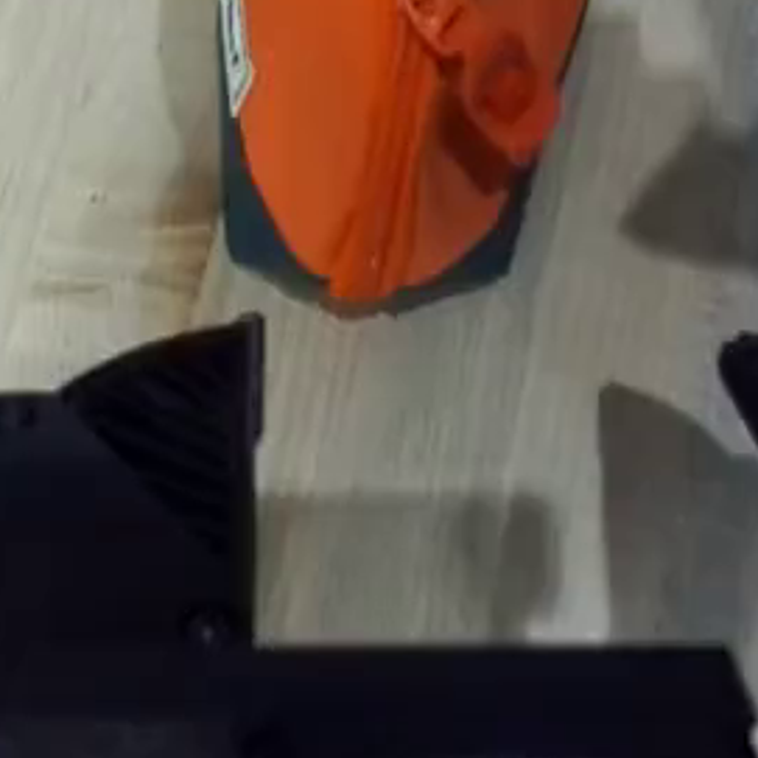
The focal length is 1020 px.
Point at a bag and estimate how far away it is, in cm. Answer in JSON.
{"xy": [395, 43], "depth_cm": 20.3}
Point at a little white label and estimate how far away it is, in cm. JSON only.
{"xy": [233, 23], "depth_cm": 25.8}
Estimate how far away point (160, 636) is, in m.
0.13
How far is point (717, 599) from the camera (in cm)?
26.2
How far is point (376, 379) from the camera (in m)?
0.28
